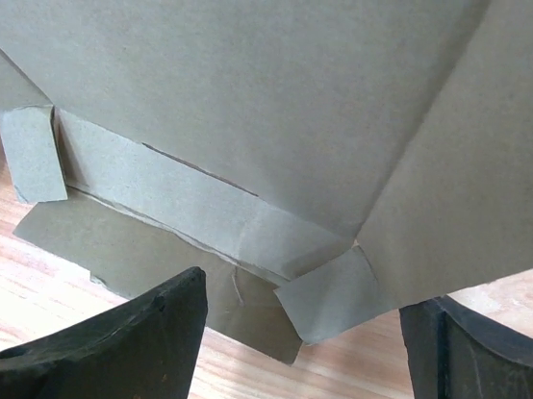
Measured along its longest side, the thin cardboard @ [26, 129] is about four centimetres.
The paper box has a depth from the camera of nine centimetres.
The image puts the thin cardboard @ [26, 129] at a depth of sixteen centimetres.
